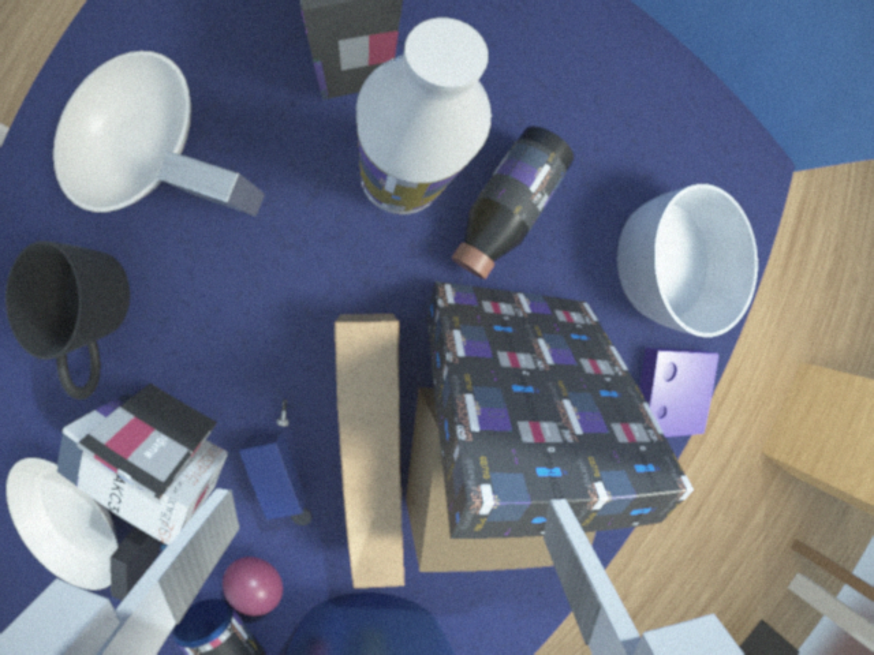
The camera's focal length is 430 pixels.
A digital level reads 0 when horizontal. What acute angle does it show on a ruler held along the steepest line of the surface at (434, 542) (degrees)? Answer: 0°
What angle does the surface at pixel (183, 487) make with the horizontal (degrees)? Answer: 90°
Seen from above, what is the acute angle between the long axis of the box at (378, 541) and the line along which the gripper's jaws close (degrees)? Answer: 89°
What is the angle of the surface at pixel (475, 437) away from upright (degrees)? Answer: 29°
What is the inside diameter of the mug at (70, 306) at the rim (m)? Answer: 0.082 meters
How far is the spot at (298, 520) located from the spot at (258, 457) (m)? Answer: 0.082 meters
